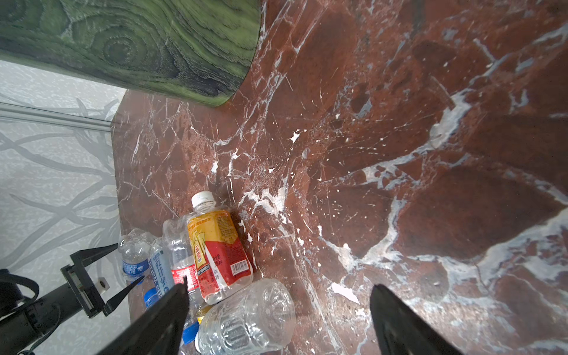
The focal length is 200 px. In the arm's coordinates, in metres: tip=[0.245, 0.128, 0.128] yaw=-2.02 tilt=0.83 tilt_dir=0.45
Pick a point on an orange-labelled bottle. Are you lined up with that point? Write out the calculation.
Orange-labelled bottle: pixel (215, 255)
Spot straight below the gripper: (358, 237)
Offset right in the image ≈ -0.151 m
Offset up in the image ≈ -0.035 m
Image right, in the arm's axes = (cos(yaw), sin(yaw)) = (cos(-2.02), sin(-2.02)) = (-0.434, -0.901)
Image up, in the arm's axes = (-sin(yaw), cos(yaw)) = (0.901, -0.434)
Move = offset right · image right + offset up · image up = -0.151 · (-0.434, -0.901) + (-0.035) · (0.901, -0.434) = (0.034, 0.151) m
Goal = tip + move = (0.245, 0.128) + (0.034, 0.151) = (0.279, 0.279) m
Length of the move = √(0.034² + 0.151²) = 0.155 m
Lined up (within 0.02 m)? 0.155 ≥ 0.02, so no
